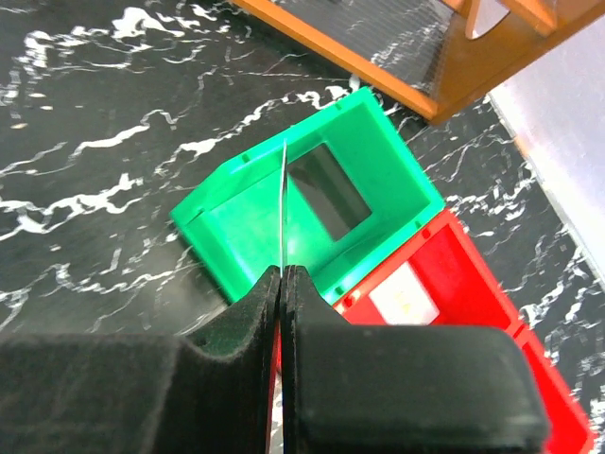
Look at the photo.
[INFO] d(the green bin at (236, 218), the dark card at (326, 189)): 9.2 cm
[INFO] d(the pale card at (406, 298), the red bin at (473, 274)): 7.2 cm
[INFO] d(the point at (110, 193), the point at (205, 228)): 9.0 cm
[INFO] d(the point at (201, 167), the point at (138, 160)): 5.1 cm
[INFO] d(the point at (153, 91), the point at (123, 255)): 14.5 cm
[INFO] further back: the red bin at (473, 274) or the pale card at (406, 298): the pale card
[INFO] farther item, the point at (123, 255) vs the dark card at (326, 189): the dark card at (326, 189)
